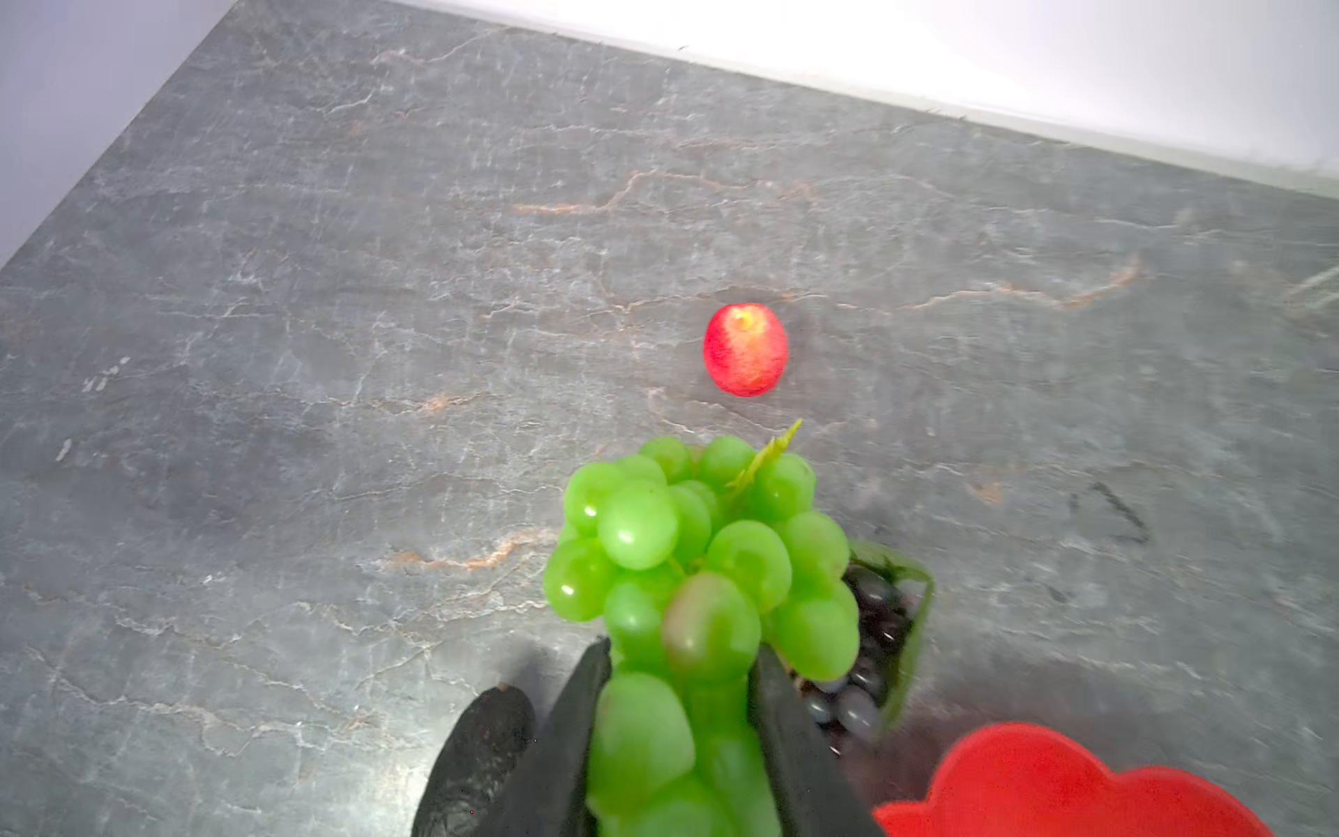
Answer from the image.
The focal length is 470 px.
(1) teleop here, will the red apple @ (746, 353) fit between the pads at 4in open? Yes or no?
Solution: Yes
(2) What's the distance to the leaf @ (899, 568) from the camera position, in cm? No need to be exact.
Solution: That's 26cm.
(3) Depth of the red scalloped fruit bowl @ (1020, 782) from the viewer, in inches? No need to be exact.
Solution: I'd estimate 9in.
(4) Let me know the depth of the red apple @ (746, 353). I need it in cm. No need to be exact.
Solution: About 29cm.
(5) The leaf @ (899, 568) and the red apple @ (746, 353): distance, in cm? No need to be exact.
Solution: That's roughly 14cm.
